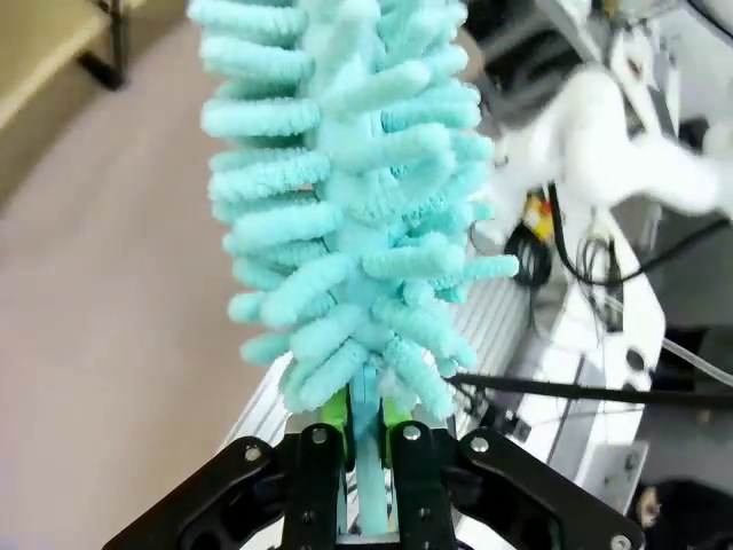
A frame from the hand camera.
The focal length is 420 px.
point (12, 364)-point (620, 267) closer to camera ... point (12, 364)
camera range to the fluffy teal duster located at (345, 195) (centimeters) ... 9.9
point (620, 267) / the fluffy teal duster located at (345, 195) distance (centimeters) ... 116.7
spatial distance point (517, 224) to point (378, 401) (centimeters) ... 91.2
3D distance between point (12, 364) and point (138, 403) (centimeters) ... 17.9
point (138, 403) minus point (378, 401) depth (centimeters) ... 33.2
